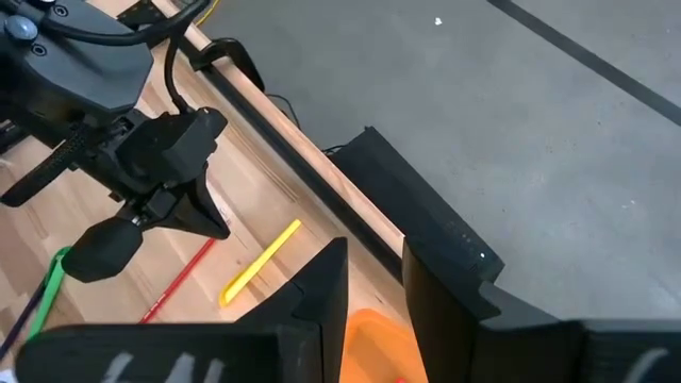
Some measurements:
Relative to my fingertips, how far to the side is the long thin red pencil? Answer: 0.252 m to the left
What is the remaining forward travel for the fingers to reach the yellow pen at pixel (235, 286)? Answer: 0.258 m
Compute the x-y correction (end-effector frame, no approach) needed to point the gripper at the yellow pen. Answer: 0.147 m to the left and 0.202 m down
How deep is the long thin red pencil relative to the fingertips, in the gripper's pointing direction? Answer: 0.245 m
